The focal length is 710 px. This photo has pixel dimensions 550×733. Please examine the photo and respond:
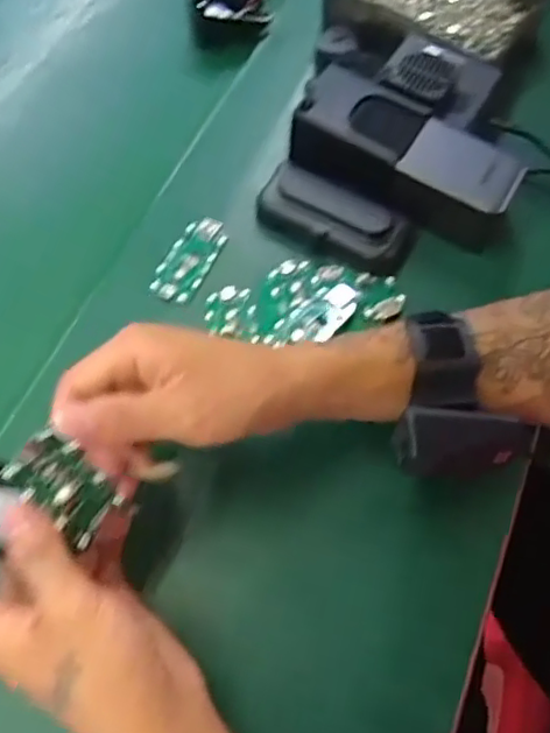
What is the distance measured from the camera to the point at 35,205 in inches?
32.11

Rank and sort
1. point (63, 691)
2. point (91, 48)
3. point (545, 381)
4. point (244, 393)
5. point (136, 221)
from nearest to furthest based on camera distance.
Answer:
point (63, 691) < point (244, 393) < point (545, 381) < point (91, 48) < point (136, 221)

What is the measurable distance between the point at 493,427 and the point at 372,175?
0.192 m

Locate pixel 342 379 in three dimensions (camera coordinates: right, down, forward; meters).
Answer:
(0.035, 0.006, 0.368)

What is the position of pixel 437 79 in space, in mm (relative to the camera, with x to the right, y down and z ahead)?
(116, -205, 483)

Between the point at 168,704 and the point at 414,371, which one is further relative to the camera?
the point at 414,371

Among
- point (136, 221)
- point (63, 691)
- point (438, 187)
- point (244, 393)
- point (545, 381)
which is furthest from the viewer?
point (136, 221)

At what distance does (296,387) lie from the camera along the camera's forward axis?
358mm

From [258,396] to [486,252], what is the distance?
0.766 ft

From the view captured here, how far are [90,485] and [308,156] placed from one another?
0.266 m

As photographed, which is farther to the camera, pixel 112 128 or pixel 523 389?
pixel 112 128

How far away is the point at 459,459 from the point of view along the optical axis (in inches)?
14.95

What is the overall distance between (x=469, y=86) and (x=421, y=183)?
0.318 ft

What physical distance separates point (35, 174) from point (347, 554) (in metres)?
0.584

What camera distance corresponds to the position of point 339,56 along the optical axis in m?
0.533

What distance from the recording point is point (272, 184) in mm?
480

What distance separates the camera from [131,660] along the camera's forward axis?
0.315 m

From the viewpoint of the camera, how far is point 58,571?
1.058 ft

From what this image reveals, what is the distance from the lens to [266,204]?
0.484 metres

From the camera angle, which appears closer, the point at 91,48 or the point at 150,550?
the point at 150,550

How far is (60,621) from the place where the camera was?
1.033 ft

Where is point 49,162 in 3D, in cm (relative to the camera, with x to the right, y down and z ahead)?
(-25.2, -22.9, 78.5)
